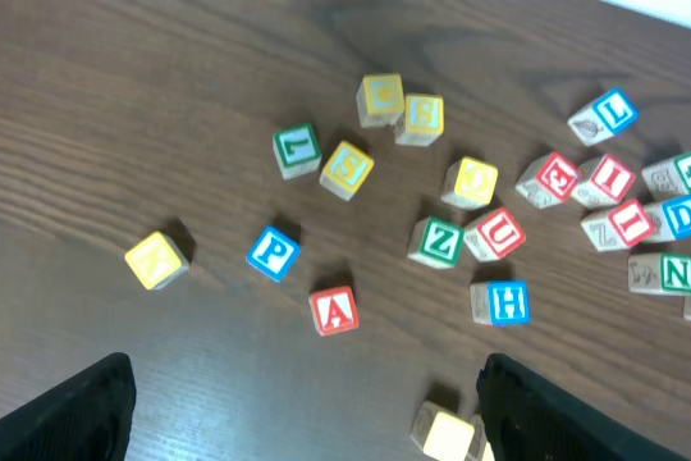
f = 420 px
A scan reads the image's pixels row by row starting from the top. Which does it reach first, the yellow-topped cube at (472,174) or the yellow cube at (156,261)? The yellow-topped cube.
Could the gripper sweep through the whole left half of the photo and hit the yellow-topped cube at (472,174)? No.
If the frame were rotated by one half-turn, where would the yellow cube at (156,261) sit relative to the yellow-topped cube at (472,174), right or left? Right.
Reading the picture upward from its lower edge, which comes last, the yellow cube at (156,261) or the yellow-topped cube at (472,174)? The yellow-topped cube.
